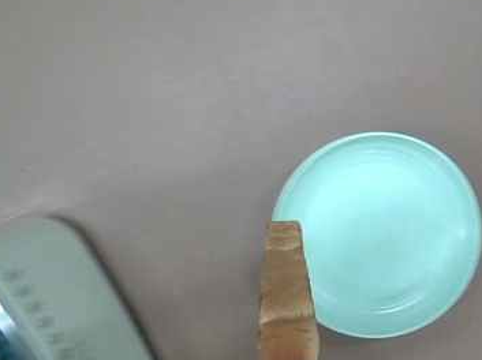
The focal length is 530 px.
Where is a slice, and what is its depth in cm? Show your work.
Position in the image: (290, 329)
Edges: (260, 312), (313, 312)
Size in the image = 313 - 260 = 53 px
Actual size ≈ 1.7 cm
Depth = focal length * actual size / size in the image = 530 * 1.7 / 53 = 17.0 cm
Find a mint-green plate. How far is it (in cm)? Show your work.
Position in the image: (387, 209)
Edges: (344, 138), (425, 323)
Size in the image = sqrt((425 - 344)^2 + (323 - 138)^2) = 202 px
Actual size ≈ 19.8 cm
Depth = focal length * actual size / size in the image = 530 * 19.8 / 202 = 52.0 cm
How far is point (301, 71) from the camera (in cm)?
50.5
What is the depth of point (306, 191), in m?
0.508
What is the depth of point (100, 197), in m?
0.506
